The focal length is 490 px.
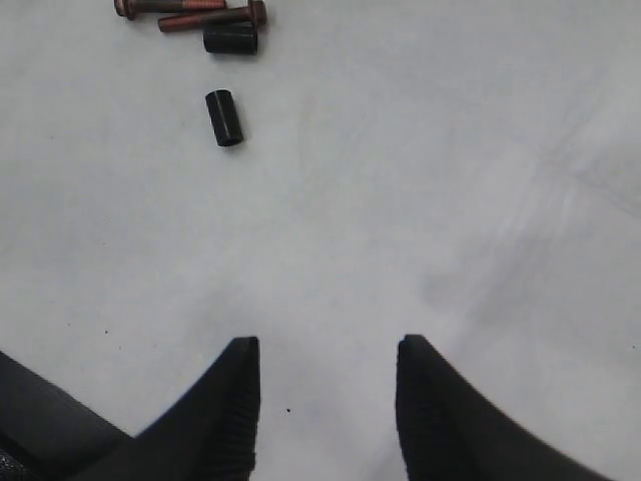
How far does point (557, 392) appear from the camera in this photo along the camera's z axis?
0.32 meters

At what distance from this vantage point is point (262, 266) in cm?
32.8

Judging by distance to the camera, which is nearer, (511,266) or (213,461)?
(213,461)

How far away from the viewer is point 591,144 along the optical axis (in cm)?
33.0

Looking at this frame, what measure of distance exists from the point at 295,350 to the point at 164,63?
0.21 m

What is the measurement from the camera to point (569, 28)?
33.5 centimetres

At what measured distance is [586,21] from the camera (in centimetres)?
33.5

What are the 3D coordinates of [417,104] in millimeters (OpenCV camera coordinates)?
(60, -78, 333)

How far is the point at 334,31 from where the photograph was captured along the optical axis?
0.34m

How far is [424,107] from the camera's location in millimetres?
333

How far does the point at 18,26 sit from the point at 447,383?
0.38 meters

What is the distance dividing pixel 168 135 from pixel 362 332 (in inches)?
7.25

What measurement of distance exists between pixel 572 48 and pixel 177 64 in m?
0.27

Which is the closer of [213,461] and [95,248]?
[213,461]

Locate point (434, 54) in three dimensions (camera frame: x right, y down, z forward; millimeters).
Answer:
(71, -112, 335)

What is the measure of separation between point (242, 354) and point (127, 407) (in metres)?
0.26

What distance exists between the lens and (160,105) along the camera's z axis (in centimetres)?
33.6

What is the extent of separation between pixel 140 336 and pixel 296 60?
0.691 ft

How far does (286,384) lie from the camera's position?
322 millimetres

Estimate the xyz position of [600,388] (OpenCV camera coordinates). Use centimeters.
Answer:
(17.4, 10.8, 31.9)

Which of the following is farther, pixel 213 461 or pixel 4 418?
pixel 4 418
